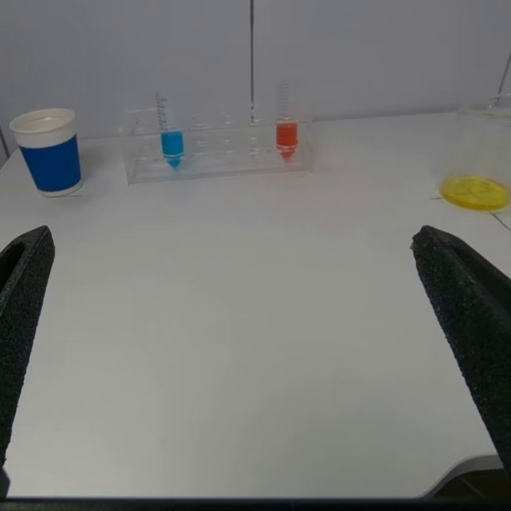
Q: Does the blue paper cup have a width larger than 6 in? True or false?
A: false
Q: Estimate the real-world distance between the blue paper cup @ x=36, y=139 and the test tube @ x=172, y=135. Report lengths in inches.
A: 6.5
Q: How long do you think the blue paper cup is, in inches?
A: 4.5
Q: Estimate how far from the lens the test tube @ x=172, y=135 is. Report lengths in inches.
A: 23.2
